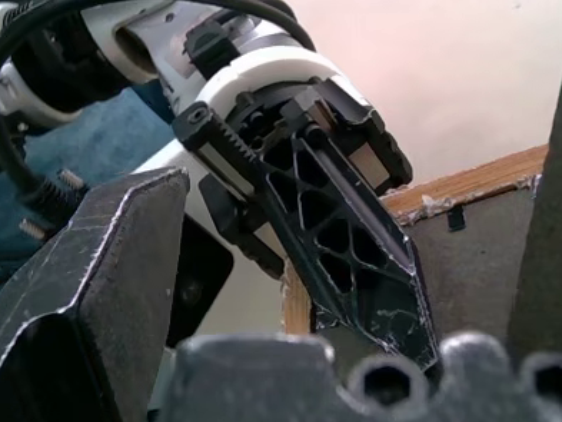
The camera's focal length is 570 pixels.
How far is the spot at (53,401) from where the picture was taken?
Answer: Approx. 6.6 cm.
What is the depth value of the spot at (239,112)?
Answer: Approx. 16.9 cm.
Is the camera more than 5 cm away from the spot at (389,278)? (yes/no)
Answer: Yes.
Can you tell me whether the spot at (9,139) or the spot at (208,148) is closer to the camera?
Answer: The spot at (208,148).
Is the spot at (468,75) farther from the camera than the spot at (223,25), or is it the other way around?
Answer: The spot at (468,75).
